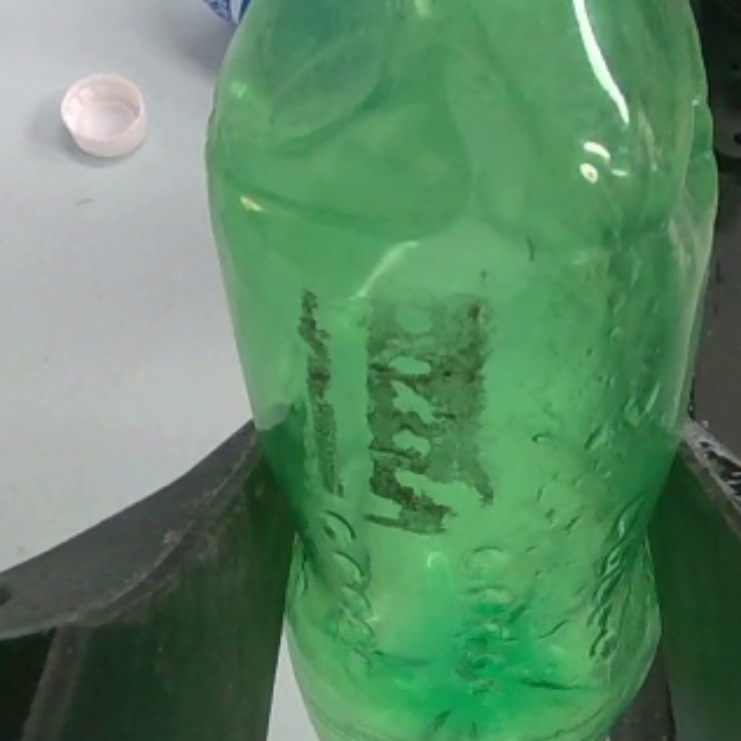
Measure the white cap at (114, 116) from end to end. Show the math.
Physical size ≈ 3.2 cm
Edges: (61, 116), (146, 116)
Size in the image = 146 - 61 = 85 px
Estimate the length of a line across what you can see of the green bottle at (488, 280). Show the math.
Physical size ≈ 5.6 cm
Edges: (227, 280), (702, 280)
Size in the image = 702 - 227 = 475 px
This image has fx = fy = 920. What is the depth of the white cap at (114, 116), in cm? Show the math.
Distance = focal length × physical size / size in the image = 920 × 3.2 / 85 = 34.6 cm
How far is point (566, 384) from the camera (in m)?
0.104
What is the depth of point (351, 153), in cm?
9.2
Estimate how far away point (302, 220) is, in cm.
9.6
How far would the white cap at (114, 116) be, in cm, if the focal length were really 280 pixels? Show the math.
Distance = focal length × physical size / size in the image = 280 × 3.2 / 85 = 10.5 cm
